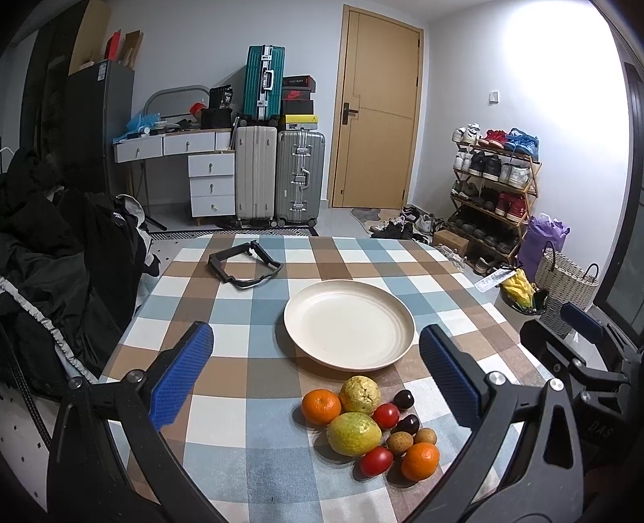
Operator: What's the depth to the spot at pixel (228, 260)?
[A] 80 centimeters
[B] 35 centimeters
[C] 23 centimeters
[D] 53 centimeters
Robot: D
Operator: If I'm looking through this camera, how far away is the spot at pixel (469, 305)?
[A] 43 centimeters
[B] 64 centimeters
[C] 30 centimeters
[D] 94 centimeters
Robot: A
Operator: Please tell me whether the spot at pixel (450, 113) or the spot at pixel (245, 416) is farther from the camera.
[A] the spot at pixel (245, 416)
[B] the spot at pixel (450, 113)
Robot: B
